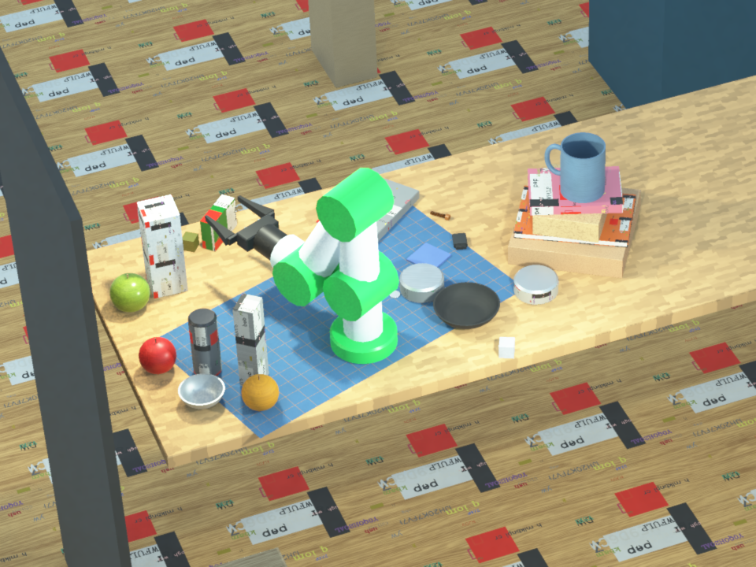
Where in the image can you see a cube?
(190,241)

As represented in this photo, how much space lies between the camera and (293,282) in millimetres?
4775

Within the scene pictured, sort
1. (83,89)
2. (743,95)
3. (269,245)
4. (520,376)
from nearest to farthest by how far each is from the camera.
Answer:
(269,245), (743,95), (520,376), (83,89)

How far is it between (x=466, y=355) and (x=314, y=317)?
1.014ft

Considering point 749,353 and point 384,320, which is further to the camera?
point 749,353

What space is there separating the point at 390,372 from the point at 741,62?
2091 millimetres

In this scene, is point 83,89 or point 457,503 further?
point 83,89

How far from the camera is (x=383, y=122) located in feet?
22.219

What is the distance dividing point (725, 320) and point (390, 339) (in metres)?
1.532

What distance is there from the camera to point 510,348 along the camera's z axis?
479.8 cm

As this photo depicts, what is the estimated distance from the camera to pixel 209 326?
4719mm

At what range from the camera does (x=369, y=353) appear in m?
4.798

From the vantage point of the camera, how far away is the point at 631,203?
5060 mm

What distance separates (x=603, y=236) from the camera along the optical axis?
16.357ft

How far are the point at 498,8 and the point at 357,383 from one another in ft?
8.479

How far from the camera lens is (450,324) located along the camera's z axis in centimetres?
485.4

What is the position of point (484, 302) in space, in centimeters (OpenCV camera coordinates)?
(20.2, 3.7, 492.3)

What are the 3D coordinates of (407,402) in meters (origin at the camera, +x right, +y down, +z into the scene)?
(0.068, 0.273, 5.948)
